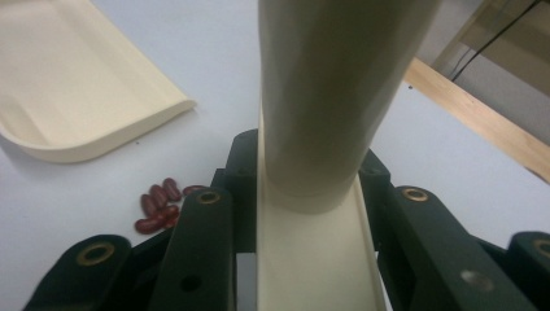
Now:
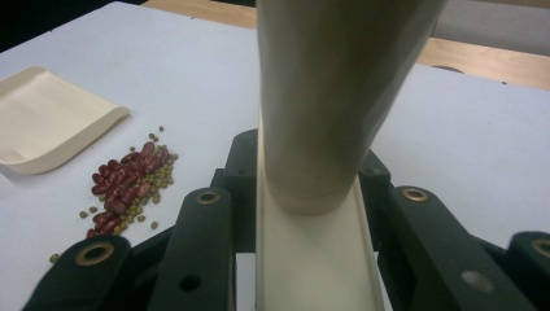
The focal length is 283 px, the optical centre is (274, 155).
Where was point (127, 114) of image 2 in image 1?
[191, 109]
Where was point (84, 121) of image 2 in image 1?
[131, 94]
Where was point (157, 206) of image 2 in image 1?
hidden
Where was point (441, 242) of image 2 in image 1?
on the gripper
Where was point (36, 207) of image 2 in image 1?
[52, 221]
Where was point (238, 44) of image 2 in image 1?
hidden
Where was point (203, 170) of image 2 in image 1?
hidden
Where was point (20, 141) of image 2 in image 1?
[33, 93]
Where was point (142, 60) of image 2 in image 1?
[210, 27]
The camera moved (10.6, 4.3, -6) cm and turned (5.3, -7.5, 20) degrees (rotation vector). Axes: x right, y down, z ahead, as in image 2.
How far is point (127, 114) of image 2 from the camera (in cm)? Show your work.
In image 1: (191, 109)
Lens distortion: small
With the camera's turn undone = (191, 109) rotated by (-5.3, 7.5, -20) degrees = (224, 160)
Parallax in x = 224 - 127 = 97 px
Pixels from centre = 224 - 274 = -50 px
Depth = (focal length · move right - pixels from centre · move ahead) / parallax = (283 · 10.6 - (-50) · (-6)) / 97 = (2999.8 - 300) / 97 = 2699.8 / 97 = 27.8 cm
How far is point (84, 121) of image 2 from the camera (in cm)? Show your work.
In image 1: (131, 94)
Lens distortion: small
With the camera's turn undone = (131, 94) rotated by (-5.3, 7.5, -20) degrees = (168, 166)
Parallax in x = 168 - 84 = 84 px
Pixels from centre = 168 - 274 = -106 px
Depth = (focal length · move right - pixels from centre · move ahead) / parallax = (283 · 10.6 - (-106) · (-6)) / 84 = (2999.8 - 636) / 84 = 2363.8 / 84 = 28.1 cm
